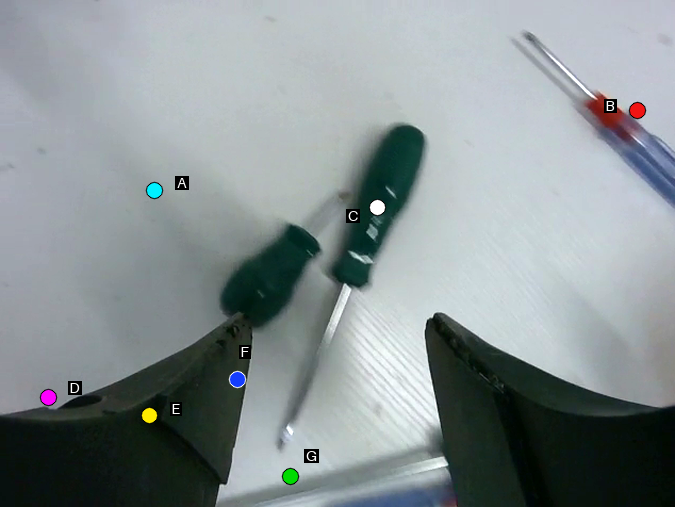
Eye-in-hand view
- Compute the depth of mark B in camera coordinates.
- 28.1 cm.
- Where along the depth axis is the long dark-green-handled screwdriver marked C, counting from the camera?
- 22.3 cm.
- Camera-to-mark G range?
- 22.7 cm.
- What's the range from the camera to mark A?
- 23.4 cm.
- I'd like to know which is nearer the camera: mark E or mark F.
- Mark E.
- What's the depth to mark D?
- 21.6 cm.
